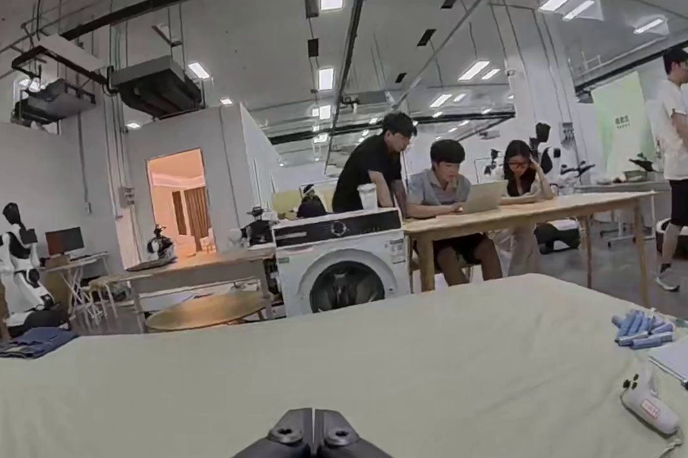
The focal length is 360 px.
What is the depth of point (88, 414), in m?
0.599
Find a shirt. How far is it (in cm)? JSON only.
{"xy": [372, 155], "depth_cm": 230.8}
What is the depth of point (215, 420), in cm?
56.9
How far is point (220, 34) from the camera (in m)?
7.268
